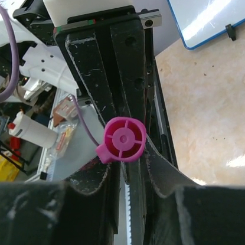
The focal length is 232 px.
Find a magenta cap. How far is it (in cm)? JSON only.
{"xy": [123, 139], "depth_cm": 9.1}
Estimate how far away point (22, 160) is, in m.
2.771
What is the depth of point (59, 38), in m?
0.156
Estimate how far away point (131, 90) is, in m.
0.174
